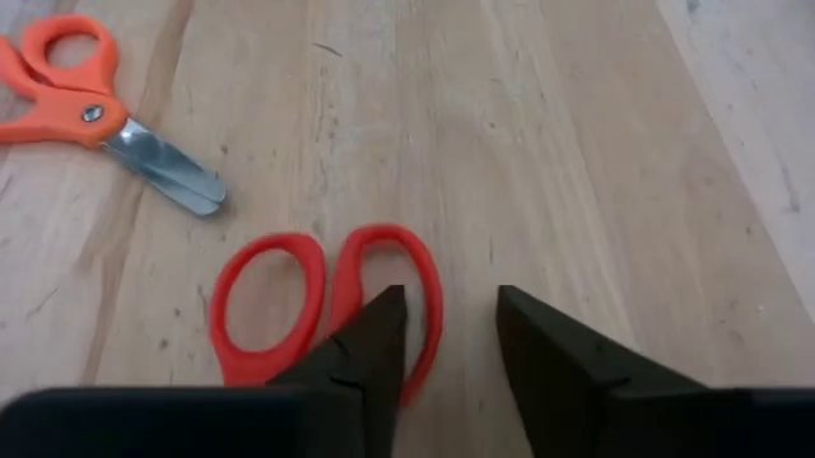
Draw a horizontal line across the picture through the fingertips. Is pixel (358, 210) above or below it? In the picture, pixel (358, 210) is above the fingertips.
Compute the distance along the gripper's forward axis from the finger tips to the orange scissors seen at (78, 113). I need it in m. Approx. 0.028 meters.
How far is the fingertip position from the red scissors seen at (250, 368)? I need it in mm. The gap is 51 millimeters.
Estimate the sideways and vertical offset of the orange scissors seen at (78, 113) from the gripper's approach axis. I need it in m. It's 0.108 meters left and 0.046 meters up in the gripper's frame.
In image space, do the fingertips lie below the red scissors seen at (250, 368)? No.
